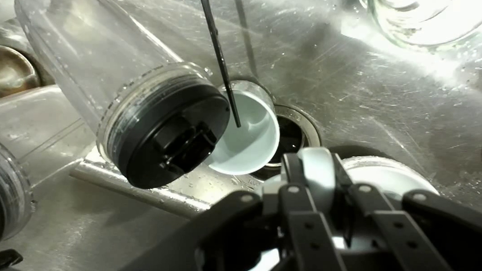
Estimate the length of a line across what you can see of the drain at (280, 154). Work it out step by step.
Physical size ≈ 9.0 cm
Endpoints: (268, 178), (303, 114)
Size in the image = √((303 - 268)² + (178 - 114)²) = 73 px
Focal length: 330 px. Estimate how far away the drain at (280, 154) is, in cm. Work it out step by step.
Depth = focal length · physical size / size in the image = 330 · 9.0 / 73 = 40.7 cm
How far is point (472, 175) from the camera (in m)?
0.381
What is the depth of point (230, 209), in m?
0.113
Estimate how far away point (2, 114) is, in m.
0.260
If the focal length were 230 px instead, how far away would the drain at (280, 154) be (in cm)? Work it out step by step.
Depth = focal length · physical size / size in the image = 230 · 9.0 / 73 = 28.4 cm
